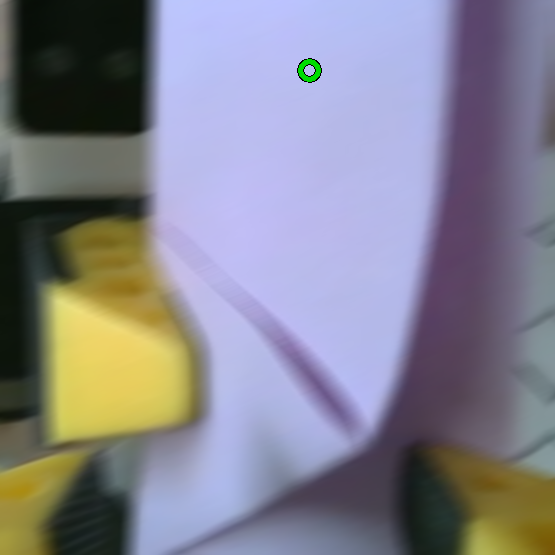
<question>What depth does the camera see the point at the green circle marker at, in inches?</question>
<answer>3.4</answer>
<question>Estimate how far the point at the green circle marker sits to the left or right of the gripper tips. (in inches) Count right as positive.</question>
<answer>0.3</answer>
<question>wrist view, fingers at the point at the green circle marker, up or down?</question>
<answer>up</answer>
